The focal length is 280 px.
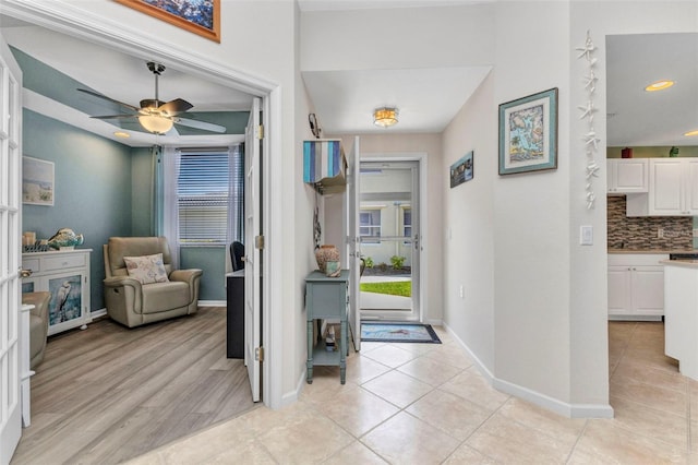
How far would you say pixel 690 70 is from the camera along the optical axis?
212 centimetres

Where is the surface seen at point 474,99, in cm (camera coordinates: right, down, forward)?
(106, -112, 240)

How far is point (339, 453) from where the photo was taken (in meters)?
1.43

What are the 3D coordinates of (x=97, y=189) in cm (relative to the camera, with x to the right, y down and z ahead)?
(-339, -58, 383)

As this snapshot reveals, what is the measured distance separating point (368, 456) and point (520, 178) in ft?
6.18

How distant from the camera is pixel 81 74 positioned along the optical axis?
288 cm

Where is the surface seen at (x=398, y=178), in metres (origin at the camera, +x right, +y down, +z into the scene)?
(0.65, -0.71, 3.71)

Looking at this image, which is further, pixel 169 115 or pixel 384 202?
pixel 384 202

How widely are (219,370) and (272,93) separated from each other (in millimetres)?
2156

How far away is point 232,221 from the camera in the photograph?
420 centimetres

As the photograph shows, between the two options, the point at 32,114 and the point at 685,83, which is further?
the point at 32,114

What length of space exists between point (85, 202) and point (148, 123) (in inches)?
71.0

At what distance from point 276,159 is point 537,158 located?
65.2 inches

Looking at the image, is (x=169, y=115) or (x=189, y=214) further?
(x=189, y=214)

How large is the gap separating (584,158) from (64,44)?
3.88 meters

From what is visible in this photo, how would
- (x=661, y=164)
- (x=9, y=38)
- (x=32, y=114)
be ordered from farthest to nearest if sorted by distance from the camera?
(x=661, y=164), (x=32, y=114), (x=9, y=38)

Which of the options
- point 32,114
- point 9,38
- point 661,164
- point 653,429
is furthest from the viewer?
point 661,164

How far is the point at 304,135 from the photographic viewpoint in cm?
221

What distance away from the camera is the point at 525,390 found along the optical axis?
1.89 meters

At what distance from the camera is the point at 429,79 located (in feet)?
7.29

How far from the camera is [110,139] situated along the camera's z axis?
3979 millimetres

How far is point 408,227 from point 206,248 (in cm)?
302

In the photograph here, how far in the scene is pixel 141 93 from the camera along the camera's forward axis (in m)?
3.24
